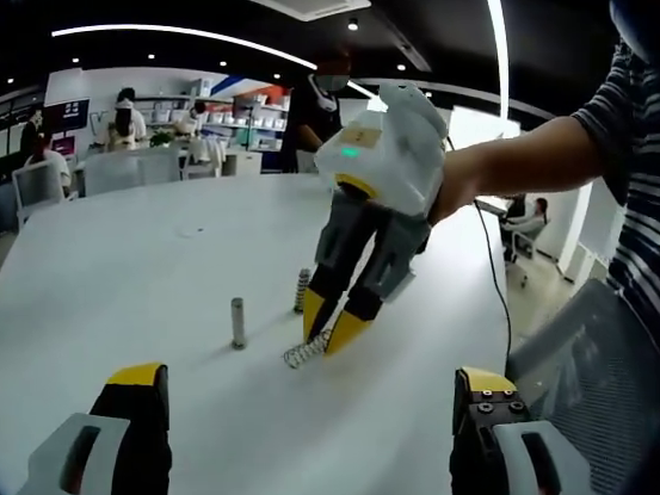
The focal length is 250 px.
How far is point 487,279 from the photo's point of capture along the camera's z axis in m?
0.487

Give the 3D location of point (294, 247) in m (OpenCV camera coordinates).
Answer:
(-0.068, 0.000, 0.478)

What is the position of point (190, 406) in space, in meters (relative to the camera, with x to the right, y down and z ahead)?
(-0.112, 0.129, 0.152)

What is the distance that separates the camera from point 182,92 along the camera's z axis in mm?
3661

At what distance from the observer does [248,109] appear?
3.546 metres

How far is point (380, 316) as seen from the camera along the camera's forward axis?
319 millimetres

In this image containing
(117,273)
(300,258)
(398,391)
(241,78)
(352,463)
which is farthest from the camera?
(241,78)

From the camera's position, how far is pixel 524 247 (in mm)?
2866

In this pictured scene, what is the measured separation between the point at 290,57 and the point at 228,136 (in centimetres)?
202.9

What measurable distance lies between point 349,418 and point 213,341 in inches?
6.03

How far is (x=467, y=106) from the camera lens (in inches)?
166.47

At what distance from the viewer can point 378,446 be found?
0.495ft

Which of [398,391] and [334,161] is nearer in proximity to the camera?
[334,161]

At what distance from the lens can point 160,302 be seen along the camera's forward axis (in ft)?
0.847

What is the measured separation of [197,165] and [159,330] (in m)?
2.788

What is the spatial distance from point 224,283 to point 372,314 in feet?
0.756

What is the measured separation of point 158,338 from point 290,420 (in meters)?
0.161

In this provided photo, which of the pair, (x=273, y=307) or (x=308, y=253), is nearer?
(x=273, y=307)

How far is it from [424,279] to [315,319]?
30.0cm

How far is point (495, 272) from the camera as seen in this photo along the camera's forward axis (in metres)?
0.536

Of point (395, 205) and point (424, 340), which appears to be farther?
point (424, 340)

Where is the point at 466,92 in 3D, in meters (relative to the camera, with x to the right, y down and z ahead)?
(2.817, -3.170, 3.896)

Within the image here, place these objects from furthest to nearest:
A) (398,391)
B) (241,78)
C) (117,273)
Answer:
1. (241,78)
2. (117,273)
3. (398,391)
